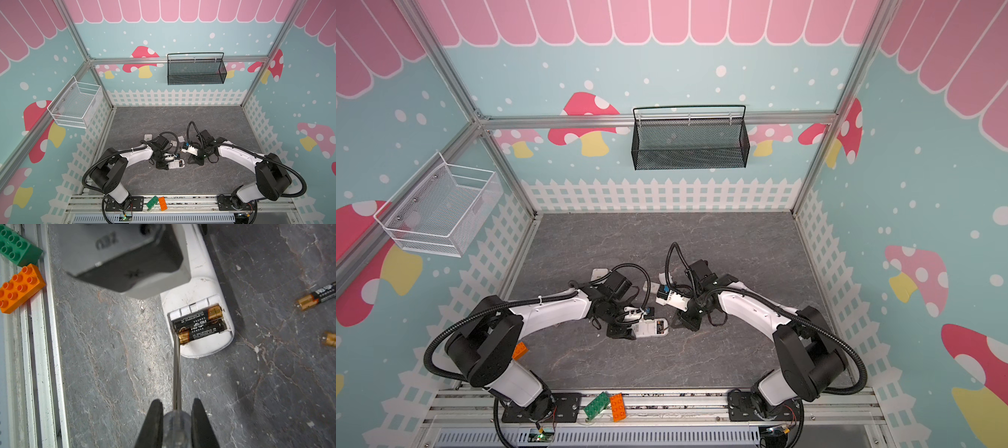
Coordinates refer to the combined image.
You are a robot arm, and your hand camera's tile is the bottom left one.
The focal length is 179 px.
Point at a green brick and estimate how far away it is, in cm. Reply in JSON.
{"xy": [14, 248], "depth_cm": 23.3}
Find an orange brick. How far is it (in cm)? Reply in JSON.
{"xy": [19, 288], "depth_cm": 22.9}
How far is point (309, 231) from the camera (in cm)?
15.6
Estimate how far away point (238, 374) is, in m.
0.158
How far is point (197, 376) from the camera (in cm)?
16.7
